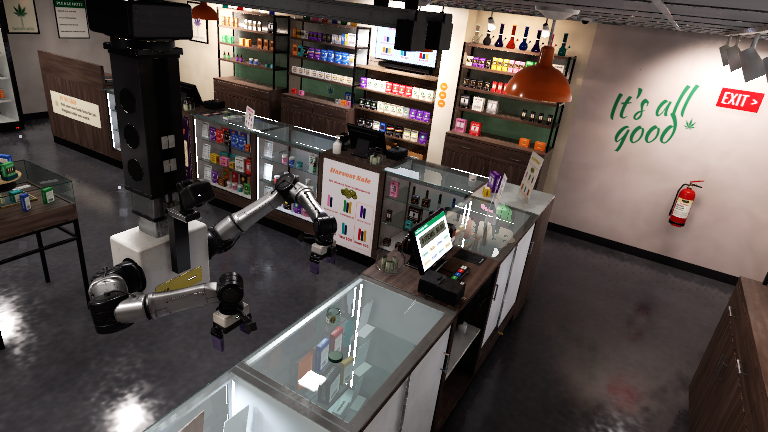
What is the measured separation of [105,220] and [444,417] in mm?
3983

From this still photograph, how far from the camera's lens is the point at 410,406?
82.43 inches

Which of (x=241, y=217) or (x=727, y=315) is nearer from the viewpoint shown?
(x=241, y=217)

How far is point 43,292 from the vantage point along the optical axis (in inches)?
146.28

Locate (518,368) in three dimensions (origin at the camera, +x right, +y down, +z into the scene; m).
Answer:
(0.977, 1.107, 3.486)

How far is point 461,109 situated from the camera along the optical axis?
5.650 m

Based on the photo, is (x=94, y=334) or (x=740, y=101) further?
(x=740, y=101)

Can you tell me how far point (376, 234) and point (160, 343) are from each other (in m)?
1.968

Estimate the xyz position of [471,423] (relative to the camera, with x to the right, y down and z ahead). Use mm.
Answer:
(542, 1284, 2971)

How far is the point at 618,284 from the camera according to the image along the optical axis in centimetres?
480.2

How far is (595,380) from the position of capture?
3455 millimetres

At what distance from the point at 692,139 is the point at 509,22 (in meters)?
2.275

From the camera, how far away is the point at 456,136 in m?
5.660

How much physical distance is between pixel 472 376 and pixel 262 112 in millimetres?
5297

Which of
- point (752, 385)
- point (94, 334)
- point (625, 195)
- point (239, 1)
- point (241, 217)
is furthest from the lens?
point (625, 195)

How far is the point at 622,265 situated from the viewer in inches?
204.81

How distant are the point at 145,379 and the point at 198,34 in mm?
6488

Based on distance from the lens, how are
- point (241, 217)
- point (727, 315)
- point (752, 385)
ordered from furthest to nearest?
point (727, 315)
point (752, 385)
point (241, 217)

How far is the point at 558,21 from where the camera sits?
16.881ft

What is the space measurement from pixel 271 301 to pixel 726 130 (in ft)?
15.056

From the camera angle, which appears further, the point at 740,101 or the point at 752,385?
the point at 740,101

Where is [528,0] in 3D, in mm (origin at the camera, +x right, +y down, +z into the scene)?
(533, -794, 1769)

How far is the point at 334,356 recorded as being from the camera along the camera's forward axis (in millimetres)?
1900
